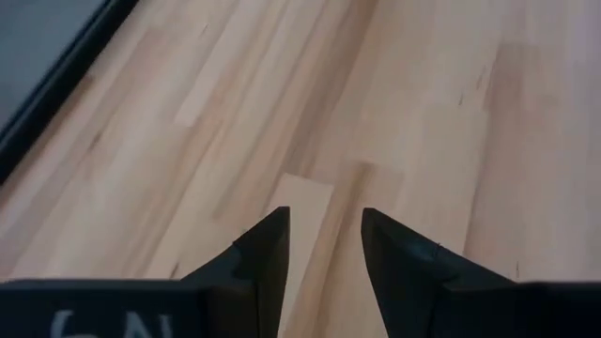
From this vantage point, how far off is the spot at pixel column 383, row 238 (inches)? Approximately 3.3 inches.
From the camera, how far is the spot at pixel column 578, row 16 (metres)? Approximately 0.253 metres.
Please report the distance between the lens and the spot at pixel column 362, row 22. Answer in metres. Approximately 0.289 metres.
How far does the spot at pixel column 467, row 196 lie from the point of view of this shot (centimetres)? Approximately 21.1 centimetres.
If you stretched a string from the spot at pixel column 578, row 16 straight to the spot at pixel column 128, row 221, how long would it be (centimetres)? Approximately 41.0 centimetres.
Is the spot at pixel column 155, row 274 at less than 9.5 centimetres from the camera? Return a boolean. False
